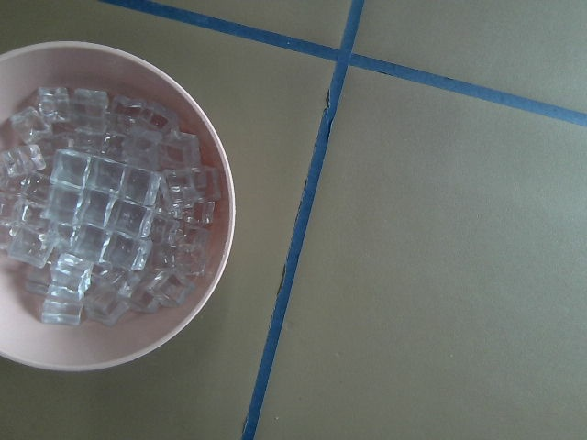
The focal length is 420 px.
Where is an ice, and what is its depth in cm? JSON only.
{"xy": [29, 126], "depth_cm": 30.0}
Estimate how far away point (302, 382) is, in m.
0.36
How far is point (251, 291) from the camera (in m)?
0.35
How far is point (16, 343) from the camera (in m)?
0.27
